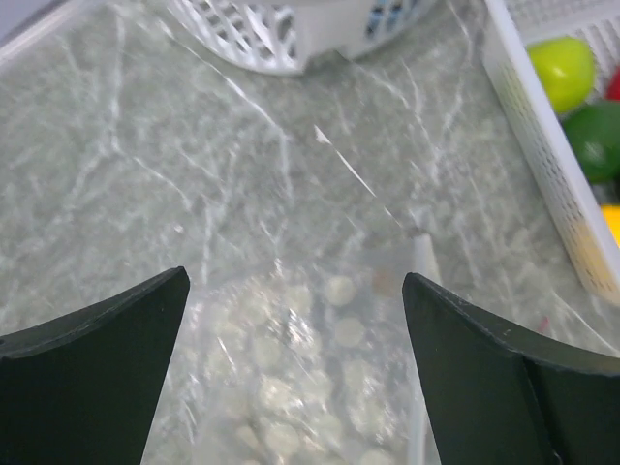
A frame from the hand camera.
**Ranking the surface at (186,243) and the surface at (31,411) by distance from the camera, which comes out farther?**
The surface at (186,243)

**Is the surface at (109,405) farther from the camera than the surface at (576,26), or is it the other way around?**
The surface at (576,26)

**Camera-to-surface at (279,278) range?**
0.381 meters

**Nearer to camera: the surface at (486,74), or the surface at (93,331)?**
The surface at (93,331)

**How long would a straight line from the surface at (576,26) to the surface at (93,331) be?**
0.529 meters

